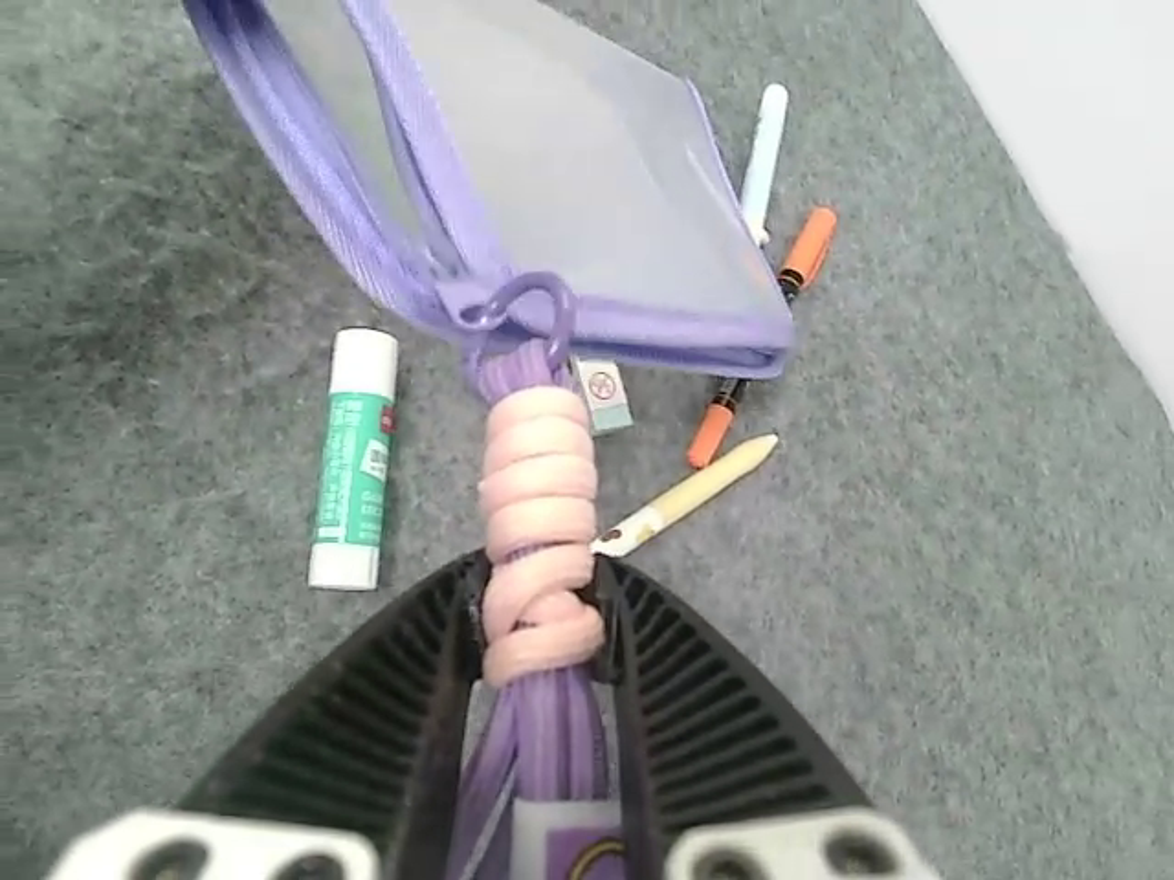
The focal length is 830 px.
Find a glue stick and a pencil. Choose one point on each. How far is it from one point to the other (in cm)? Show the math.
Glue stick: at (353, 461), depth ≈ 25.0 cm
Pencil: at (688, 497), depth ≈ 31.1 cm
Offset in the image plane ≈ 10.9 cm
Depth offset = 31.1 - 25.0 = 6.1 cm
Distance = √(offset in the image plane² + depth offset²) = √(10.9² + 6.1²) = 12.5 cm
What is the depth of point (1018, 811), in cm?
35.9
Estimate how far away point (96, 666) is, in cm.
22.7
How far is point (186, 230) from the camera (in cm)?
26.1
